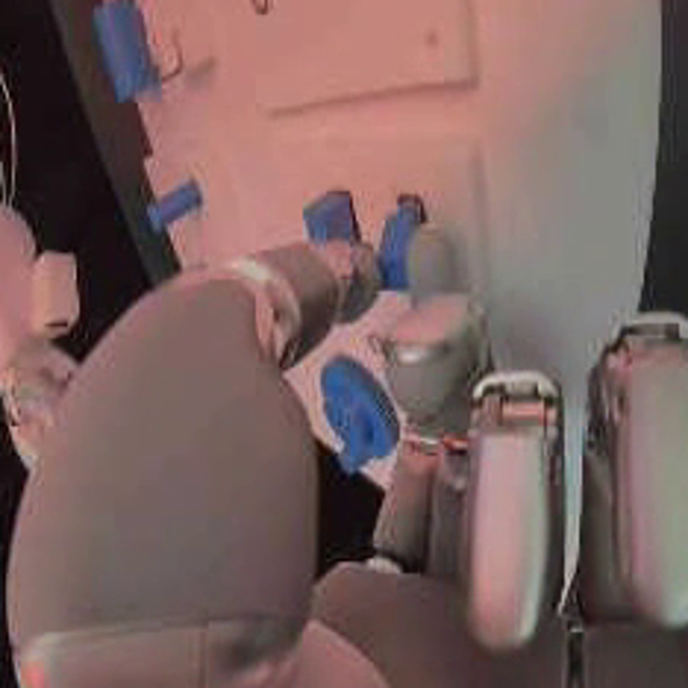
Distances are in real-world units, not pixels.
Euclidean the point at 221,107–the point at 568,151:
18.4 cm
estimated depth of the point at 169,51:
18.5 cm
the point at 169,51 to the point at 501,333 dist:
20.5 cm
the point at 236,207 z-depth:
24.5 cm
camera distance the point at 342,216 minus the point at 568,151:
6.4 cm
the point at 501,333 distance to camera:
14.7 cm
